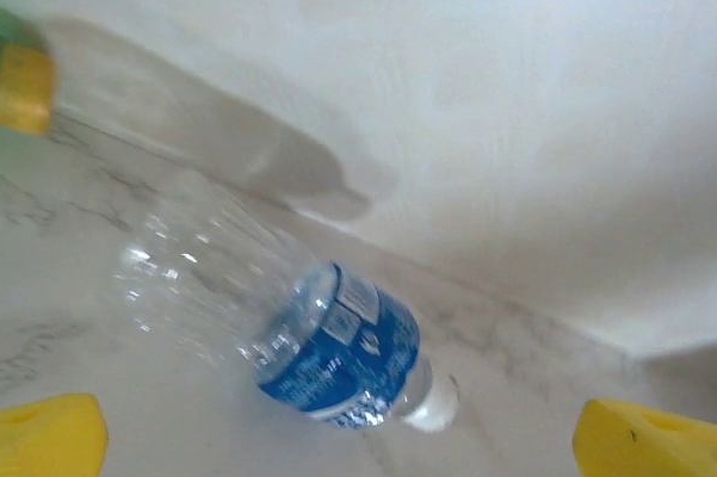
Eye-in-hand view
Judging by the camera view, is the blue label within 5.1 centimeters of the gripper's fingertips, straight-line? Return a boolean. false
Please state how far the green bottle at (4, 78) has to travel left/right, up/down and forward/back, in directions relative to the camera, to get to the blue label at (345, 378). 12.2 centimeters right, 11.0 centimeters down, 1.2 centimeters forward
